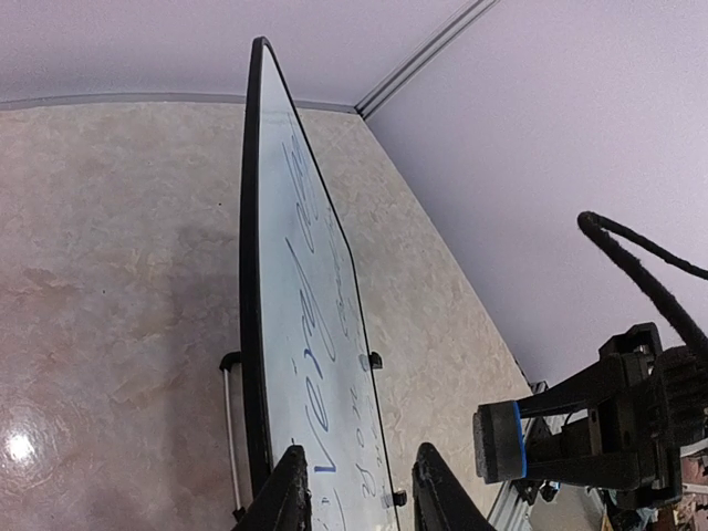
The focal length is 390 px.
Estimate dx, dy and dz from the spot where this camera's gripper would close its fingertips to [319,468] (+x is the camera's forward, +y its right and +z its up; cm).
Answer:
(4.9, -1.6, -3.1)

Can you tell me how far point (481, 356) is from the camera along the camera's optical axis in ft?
2.104

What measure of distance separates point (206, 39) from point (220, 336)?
0.362 m

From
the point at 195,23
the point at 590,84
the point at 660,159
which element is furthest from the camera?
the point at 590,84

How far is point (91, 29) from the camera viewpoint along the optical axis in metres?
0.289

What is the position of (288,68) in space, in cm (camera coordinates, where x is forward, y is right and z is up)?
(56.6, -10.7, 31.8)

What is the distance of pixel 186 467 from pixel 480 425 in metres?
0.231

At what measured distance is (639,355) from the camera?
16.4 centimetres

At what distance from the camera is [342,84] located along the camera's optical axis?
0.708 meters

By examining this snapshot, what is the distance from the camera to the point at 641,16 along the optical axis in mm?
476

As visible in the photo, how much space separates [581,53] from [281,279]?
73.1cm

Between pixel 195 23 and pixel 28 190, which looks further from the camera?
pixel 195 23

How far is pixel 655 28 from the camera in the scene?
468 millimetres

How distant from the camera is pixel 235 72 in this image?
50.1 centimetres

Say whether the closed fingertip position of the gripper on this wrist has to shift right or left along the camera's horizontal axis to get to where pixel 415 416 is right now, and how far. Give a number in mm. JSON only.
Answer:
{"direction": "right", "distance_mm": 74}

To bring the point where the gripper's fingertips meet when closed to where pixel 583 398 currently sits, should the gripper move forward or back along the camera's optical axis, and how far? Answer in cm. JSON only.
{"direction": "forward", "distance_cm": 7.2}

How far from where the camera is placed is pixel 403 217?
689mm

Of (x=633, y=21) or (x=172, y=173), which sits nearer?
(x=172, y=173)

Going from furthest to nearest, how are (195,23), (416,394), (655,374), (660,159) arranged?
(660,159) → (416,394) → (195,23) → (655,374)

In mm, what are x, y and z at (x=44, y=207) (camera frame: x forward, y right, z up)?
(270, -277, 53)

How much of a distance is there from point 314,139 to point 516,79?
16.20 inches

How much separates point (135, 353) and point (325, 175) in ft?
1.302

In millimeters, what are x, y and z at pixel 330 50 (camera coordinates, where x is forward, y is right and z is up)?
(581, -41, 358)

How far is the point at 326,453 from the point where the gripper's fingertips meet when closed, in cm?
7.4

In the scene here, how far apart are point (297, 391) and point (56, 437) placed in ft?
0.705

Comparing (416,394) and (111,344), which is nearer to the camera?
(111,344)

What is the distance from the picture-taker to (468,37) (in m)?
0.683
